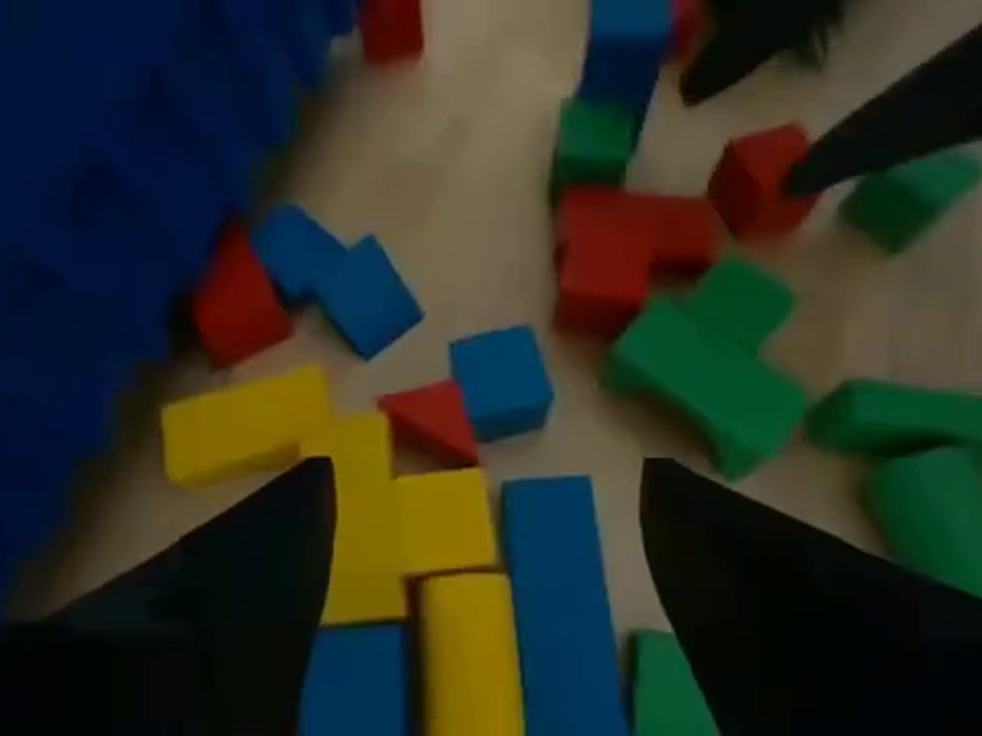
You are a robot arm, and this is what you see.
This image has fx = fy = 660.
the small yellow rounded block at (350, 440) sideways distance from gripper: Left 1.5 inches
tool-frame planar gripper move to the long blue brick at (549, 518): Right 1.1 inches / down 2.5 inches
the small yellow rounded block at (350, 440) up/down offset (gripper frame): Down 1.5 inches
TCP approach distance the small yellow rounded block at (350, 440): 3.8 inches
